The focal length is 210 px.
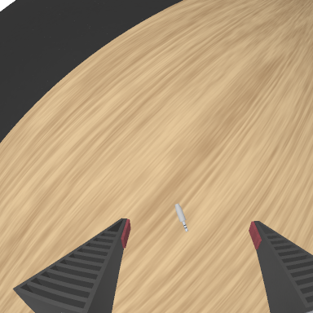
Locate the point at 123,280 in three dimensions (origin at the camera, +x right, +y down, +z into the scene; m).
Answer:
(-0.045, 0.156, 0.225)

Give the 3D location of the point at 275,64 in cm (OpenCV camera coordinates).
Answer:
(23.3, -18.5, 32.9)

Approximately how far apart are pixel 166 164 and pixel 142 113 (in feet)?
0.288

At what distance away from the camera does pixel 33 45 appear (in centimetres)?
177.2

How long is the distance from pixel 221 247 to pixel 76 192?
0.206 metres

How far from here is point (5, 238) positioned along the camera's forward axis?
0.812 ft

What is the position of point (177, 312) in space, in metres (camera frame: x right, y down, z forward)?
(0.021, 0.197, 0.207)

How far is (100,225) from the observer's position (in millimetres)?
251

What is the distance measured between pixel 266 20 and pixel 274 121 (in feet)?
1.034

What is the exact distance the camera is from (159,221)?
0.817ft

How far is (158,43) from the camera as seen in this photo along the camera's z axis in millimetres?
354

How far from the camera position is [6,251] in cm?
24.0

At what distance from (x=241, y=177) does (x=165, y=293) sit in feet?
0.603

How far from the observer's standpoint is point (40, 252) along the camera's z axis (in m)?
0.240

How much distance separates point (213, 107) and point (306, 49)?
0.326 metres

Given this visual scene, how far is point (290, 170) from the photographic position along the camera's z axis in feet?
0.848

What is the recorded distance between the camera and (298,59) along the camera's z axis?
336 mm

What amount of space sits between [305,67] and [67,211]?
51.7 centimetres
